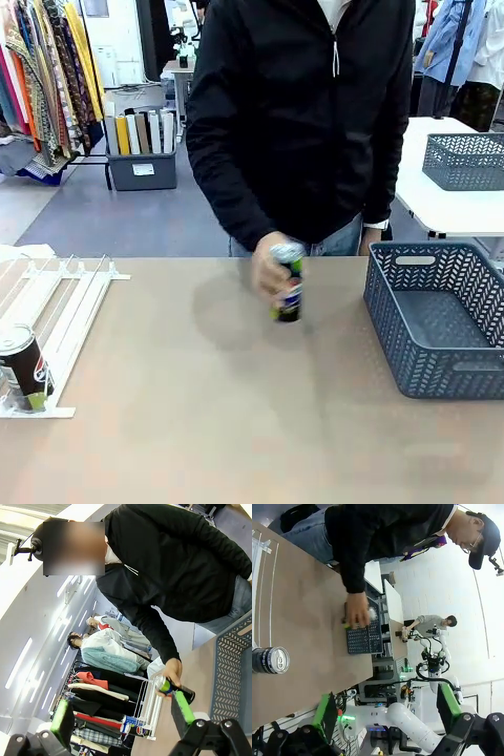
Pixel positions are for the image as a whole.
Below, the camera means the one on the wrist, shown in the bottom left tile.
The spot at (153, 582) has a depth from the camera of 637 millimetres.
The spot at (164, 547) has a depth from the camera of 557 millimetres.
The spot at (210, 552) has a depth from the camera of 579 millimetres.
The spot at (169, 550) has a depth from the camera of 566 millimetres.
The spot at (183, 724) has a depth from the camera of 105 millimetres.
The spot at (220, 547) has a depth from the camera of 545 millimetres.
